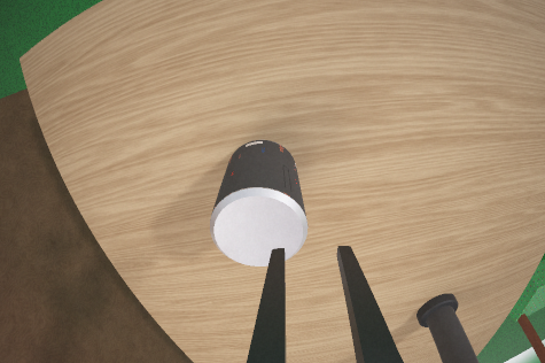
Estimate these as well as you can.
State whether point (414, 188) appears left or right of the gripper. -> right
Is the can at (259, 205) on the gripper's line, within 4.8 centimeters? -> yes
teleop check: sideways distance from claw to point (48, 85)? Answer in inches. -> left by 11.4 inches
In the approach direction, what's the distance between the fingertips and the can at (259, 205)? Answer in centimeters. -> about 5.9 centimeters
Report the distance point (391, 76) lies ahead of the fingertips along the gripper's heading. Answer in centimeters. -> about 17.5 centimeters
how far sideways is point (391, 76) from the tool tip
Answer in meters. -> right by 0.096 meters
